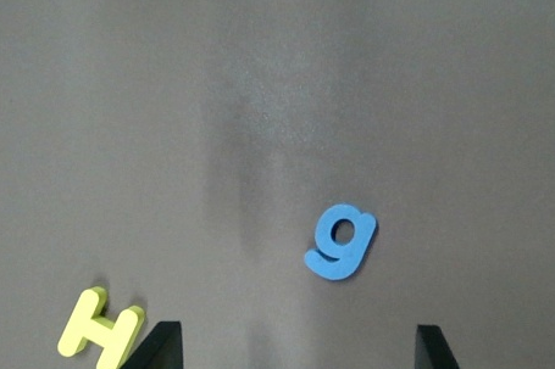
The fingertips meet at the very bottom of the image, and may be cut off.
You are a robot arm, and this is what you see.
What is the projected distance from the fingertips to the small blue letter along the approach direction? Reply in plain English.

About 4.2cm.

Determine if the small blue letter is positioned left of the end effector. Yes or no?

No

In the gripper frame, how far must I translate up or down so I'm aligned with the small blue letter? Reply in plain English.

A correction of 2.2cm up.

